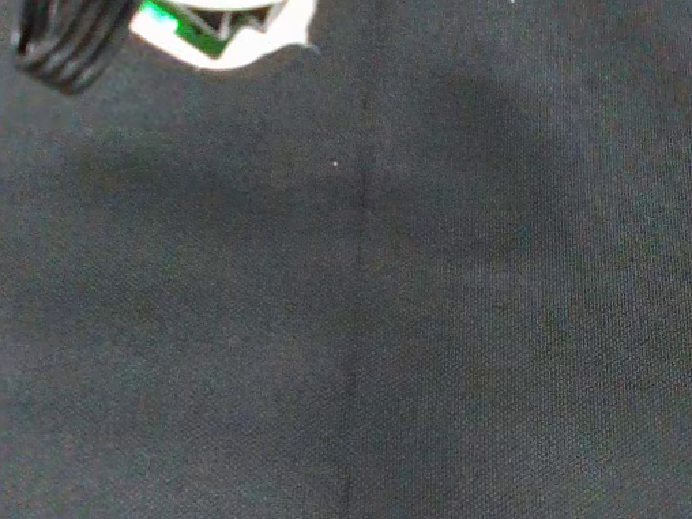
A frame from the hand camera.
Q: Let me know whether the surface at 583,424 is farther from the camera than 200 millimetres. Reply YES or NO.
A: NO
Q: In this photo, does the surface at 545,132 lie less than 90 millimetres from the point the shot was taken from? Reply YES or NO.
A: NO
Q: Depth check: which is nearer the camera, the surface at 424,11 or the surface at 33,252?
A: the surface at 33,252
Q: I want to know how far the surface at 285,49 is from the camera. A rough figure will do. Say it as you would aloud.
A: one hundred ninety-three millimetres
Q: I'm wondering how far the surface at 615,202 is from the surface at 424,11. A rough figure will do. Say it as you would aloud.
A: sixty-four millimetres
Q: Is the separation between the surface at 413,143 and the camera under 300 millimetres? Reply YES or NO.
A: YES
